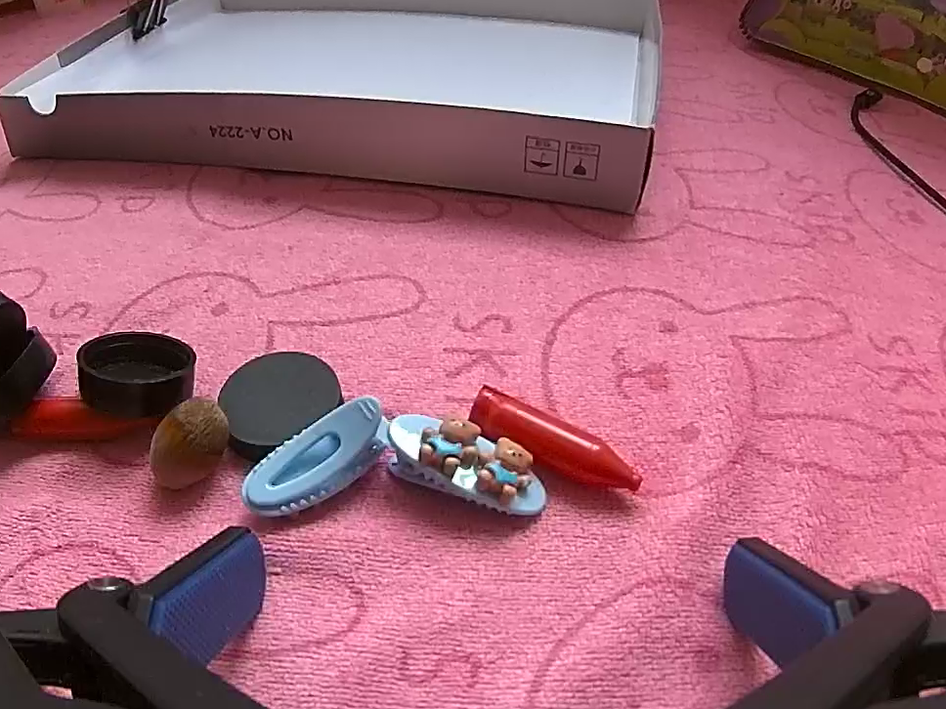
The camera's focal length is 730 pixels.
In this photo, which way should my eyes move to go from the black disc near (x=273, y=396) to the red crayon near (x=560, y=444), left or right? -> Right
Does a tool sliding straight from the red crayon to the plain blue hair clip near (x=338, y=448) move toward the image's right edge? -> No
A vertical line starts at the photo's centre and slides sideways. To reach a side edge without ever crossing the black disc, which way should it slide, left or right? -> Right
